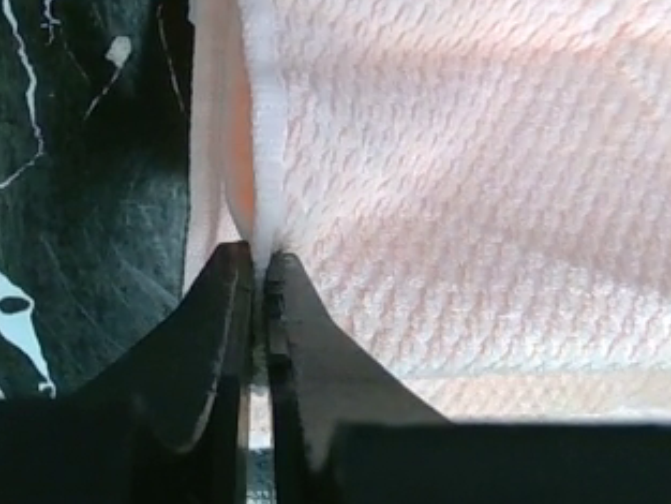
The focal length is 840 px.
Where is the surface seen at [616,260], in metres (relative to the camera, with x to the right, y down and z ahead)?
(0.060, 0.001, 0.185)

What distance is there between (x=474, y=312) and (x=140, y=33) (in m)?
0.094

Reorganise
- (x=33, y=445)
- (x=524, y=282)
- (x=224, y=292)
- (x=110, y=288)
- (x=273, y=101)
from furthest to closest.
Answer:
(x=110, y=288) → (x=524, y=282) → (x=273, y=101) → (x=224, y=292) → (x=33, y=445)

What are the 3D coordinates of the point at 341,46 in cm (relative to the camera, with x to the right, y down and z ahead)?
(0.1, -4.2, 16.8)

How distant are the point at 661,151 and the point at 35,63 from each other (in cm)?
14.2

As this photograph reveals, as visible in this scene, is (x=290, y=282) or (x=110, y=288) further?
(x=110, y=288)

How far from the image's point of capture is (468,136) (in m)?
0.178

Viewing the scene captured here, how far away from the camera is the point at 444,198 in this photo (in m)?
0.176

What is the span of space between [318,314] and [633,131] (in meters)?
0.113

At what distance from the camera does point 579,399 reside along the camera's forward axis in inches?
8.96

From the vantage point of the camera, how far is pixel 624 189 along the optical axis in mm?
189

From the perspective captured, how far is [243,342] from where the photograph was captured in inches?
3.89

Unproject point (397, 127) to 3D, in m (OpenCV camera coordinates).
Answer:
(0.013, -0.026, 0.172)

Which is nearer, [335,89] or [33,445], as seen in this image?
[33,445]

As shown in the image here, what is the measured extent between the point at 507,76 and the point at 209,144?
0.221 feet

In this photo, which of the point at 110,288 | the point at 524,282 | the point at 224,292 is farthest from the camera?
the point at 110,288

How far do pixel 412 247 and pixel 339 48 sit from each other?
0.142ft

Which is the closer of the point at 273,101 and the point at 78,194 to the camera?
the point at 273,101

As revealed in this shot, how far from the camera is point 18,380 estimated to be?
20.4 cm

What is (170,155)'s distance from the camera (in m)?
0.193

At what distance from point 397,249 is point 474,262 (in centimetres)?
1.7

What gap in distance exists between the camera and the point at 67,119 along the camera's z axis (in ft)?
0.599

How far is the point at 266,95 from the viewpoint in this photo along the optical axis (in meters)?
0.155
